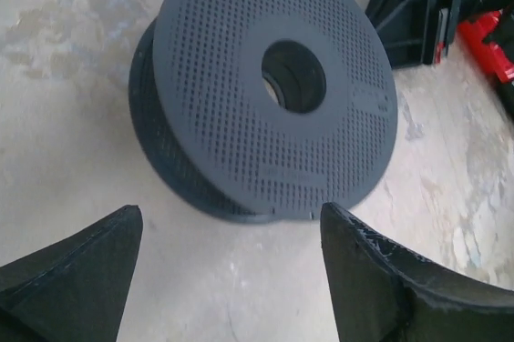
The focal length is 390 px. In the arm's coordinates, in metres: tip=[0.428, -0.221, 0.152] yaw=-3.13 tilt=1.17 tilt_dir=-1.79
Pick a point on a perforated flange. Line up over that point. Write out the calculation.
Perforated flange: pixel (263, 24)
Spot straight below the gripper: (142, 230)
Gap right in the picture ≈ 0.053 m
Gap up in the picture ≈ 0.135 m
Picture right, in the arm's axes = (cos(yaw), sin(yaw)) = (cos(-3.13), sin(-3.13)) = (-1.000, -0.012)
Picture up, in the arm's axes = (-sin(yaw), cos(yaw)) = (0.012, -1.000)
Move = gap right × picture right + gap up × picture up = 0.053 × (-1.000, -0.012) + 0.135 × (0.012, -1.000) = (-0.051, -0.136) m
New position = tip + move = (0.428, -0.221) + (-0.051, -0.136) = (0.377, -0.357) m
Distance to move = √((-0.051)² + (-0.136)²) = 0.145 m
Lined up before moving (within 0.02 m)? 0.145 ≥ 0.02, so no
